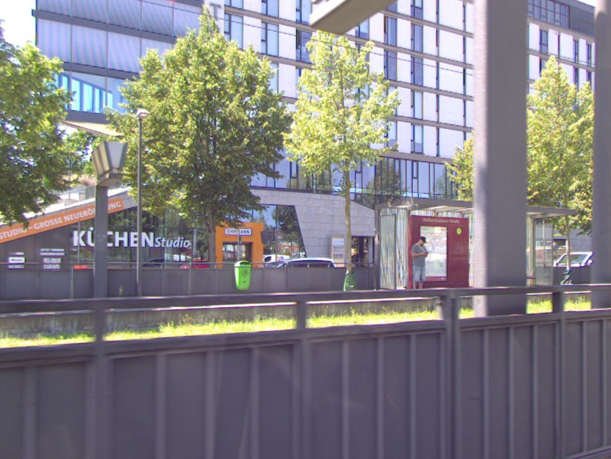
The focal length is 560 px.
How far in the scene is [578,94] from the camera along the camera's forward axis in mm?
3119

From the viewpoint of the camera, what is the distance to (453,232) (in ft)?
61.7

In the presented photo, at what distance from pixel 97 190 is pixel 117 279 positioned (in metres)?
28.4

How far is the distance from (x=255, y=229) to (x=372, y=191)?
471 inches

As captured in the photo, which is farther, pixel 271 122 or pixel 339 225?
pixel 339 225

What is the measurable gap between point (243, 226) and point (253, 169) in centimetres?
840

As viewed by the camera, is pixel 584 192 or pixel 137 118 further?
pixel 137 118

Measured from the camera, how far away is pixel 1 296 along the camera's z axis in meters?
12.5

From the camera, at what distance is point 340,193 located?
45.9 meters

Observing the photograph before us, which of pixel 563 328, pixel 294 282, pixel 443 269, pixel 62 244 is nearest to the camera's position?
pixel 563 328

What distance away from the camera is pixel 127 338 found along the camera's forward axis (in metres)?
9.12

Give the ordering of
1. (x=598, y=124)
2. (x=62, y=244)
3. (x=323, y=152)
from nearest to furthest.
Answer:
(x=323, y=152), (x=598, y=124), (x=62, y=244)

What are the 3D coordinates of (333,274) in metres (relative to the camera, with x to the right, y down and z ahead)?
(0.85, 1.31, 16.82)

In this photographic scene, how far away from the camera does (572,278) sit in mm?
2973

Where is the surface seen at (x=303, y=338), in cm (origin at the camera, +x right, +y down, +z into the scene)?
(-2, 172, 919)

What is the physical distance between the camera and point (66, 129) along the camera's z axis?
13.7m

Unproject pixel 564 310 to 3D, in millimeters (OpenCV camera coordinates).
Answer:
(1289, 387, 2755)

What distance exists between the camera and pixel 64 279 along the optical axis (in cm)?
1318

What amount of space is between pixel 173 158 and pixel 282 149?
504 centimetres

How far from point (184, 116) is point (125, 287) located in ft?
37.0

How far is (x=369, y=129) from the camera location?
15.6 meters

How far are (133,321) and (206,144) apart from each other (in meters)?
14.3

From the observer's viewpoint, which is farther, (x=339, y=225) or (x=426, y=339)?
(x=339, y=225)
